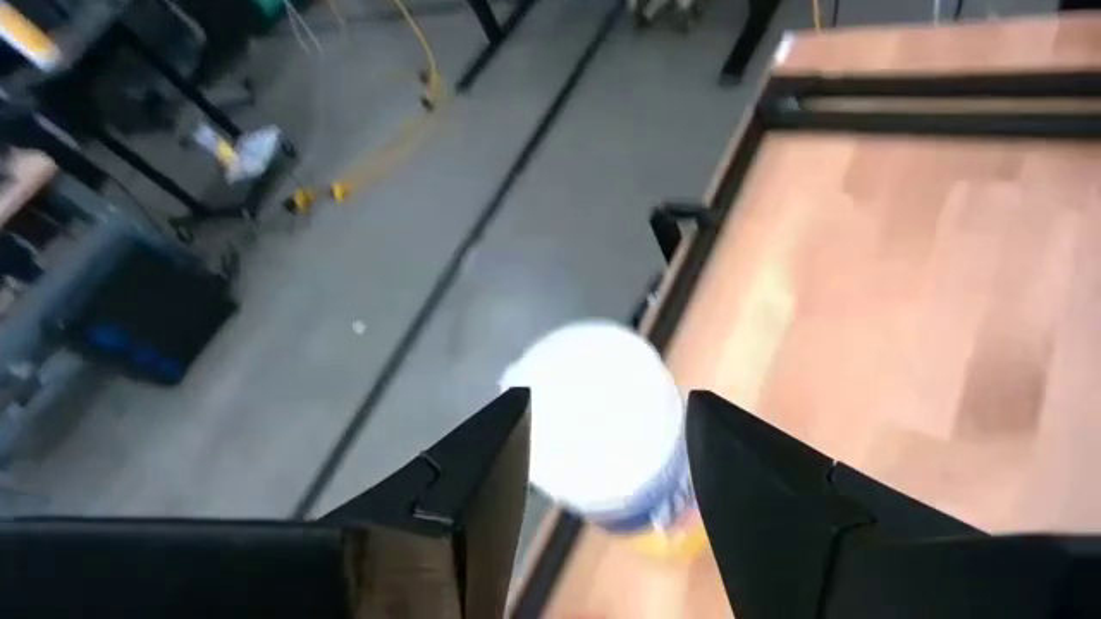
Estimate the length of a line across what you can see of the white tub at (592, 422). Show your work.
Physical size ≈ 13.5 cm
Edge pixels: (570, 324), (634, 531)
Size in pixels = √((634 - 570)² + (531 - 324)²) = 217 px
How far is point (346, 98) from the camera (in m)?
3.367
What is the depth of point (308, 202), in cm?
288.0
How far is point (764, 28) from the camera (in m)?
2.064
